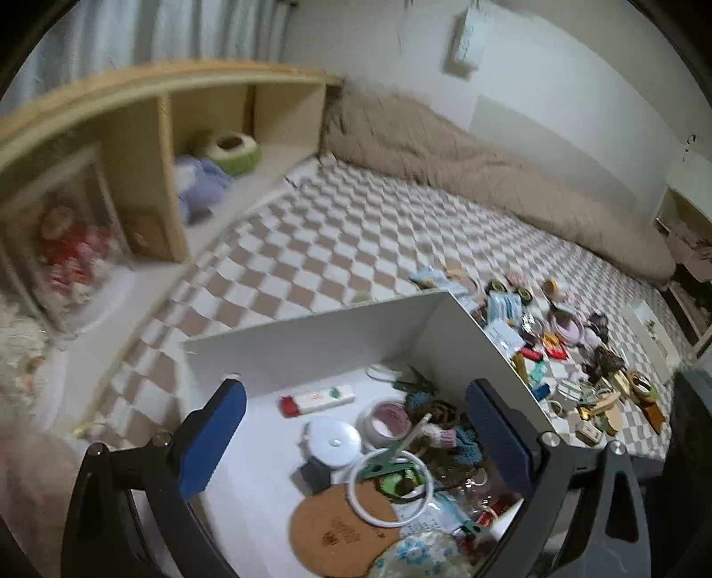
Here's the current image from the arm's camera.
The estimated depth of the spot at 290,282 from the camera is 40 cm.
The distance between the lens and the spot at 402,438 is 25 cm.
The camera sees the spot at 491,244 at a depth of 66 cm.
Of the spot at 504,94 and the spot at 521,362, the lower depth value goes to the spot at 521,362.
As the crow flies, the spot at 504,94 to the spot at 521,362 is 115 cm.
